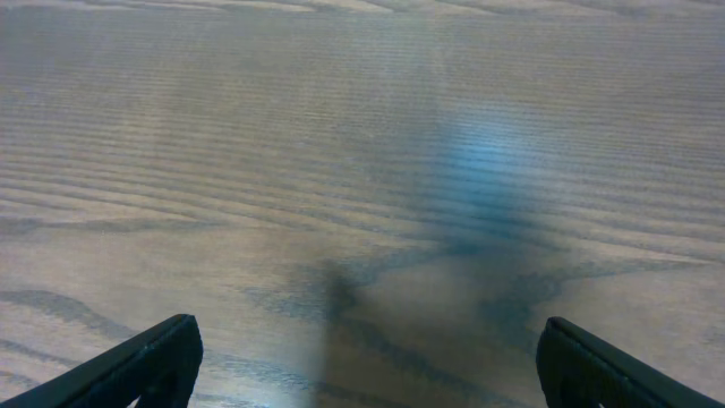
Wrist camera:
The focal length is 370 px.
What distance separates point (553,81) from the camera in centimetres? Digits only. 23.6
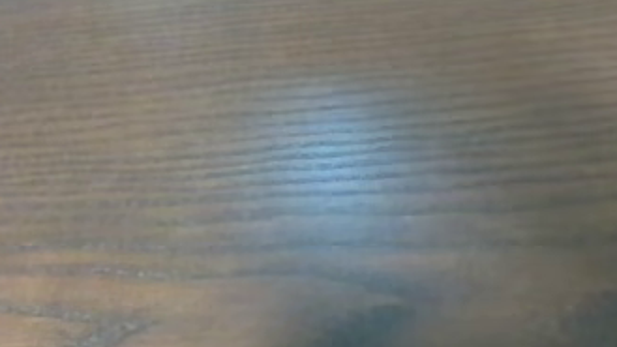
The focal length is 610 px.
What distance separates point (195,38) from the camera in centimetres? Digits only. 24.6
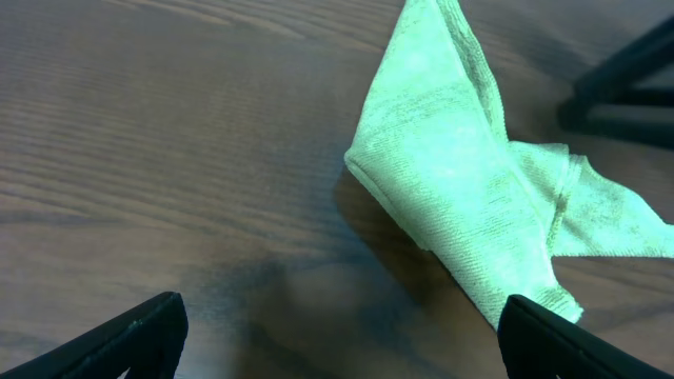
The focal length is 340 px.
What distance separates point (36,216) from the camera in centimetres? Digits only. 19.0
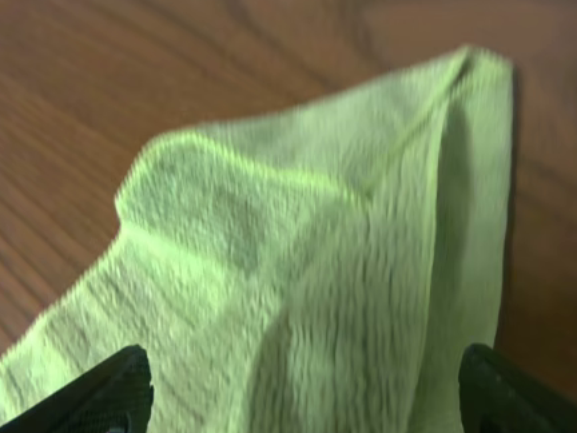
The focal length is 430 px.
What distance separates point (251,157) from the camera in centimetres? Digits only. 18.5
